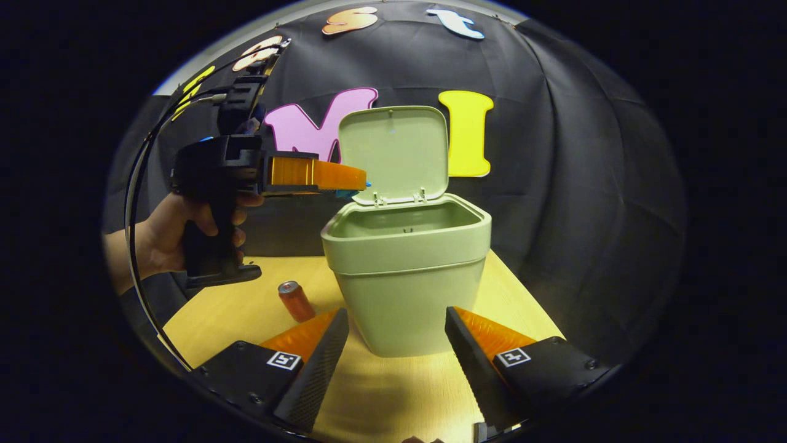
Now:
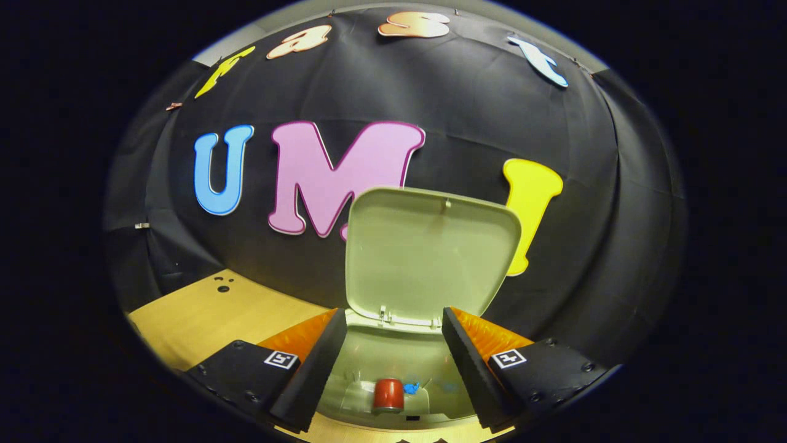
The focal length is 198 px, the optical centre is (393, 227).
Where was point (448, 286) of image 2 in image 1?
[413, 166]
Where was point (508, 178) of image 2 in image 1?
[445, 104]
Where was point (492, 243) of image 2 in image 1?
[430, 129]
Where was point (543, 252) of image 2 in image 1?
[502, 158]
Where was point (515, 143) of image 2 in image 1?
[444, 82]
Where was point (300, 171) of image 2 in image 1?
[293, 138]
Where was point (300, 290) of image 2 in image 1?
[314, 241]
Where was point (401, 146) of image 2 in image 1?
[362, 102]
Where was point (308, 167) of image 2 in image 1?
[299, 133]
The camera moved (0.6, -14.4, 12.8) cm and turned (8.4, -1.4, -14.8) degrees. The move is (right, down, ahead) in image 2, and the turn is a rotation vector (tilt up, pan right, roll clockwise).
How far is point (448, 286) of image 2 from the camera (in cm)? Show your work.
Same point in image 1: (413, 166)
Lens distortion: too large to triangulate
Depth ≈ 21.3 cm
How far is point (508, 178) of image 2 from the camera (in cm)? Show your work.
Same point in image 1: (445, 104)
Lens distortion: too large to triangulate
Depth ≈ 33.6 cm
